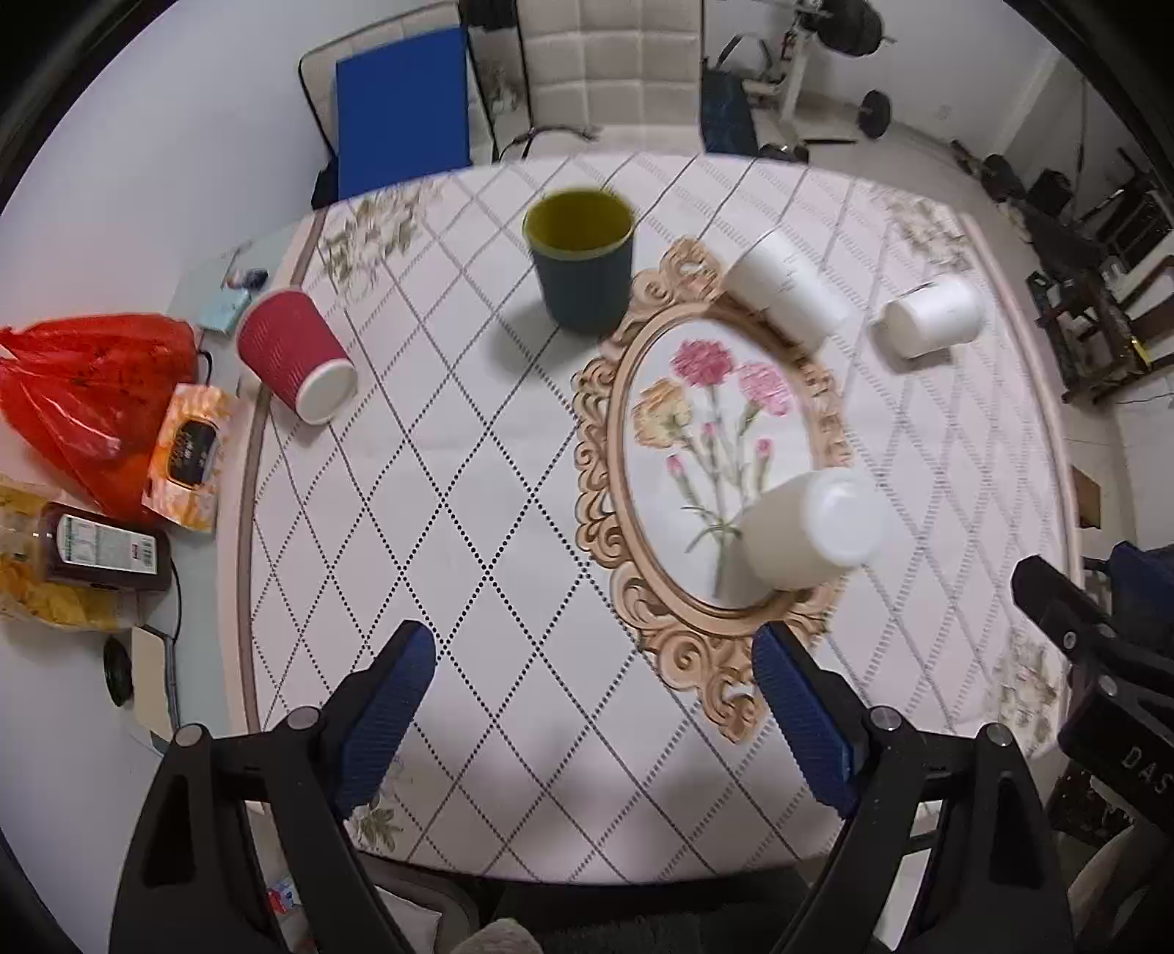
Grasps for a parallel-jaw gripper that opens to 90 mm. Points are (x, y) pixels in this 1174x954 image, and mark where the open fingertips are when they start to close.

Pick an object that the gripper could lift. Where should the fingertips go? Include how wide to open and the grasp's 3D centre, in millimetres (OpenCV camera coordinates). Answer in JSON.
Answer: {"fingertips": [[516, 257], [648, 243]], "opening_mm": 90, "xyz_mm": [-6, -167, 270]}

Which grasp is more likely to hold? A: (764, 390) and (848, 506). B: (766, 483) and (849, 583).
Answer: B

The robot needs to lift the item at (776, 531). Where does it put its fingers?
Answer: [[790, 461], [835, 596]]

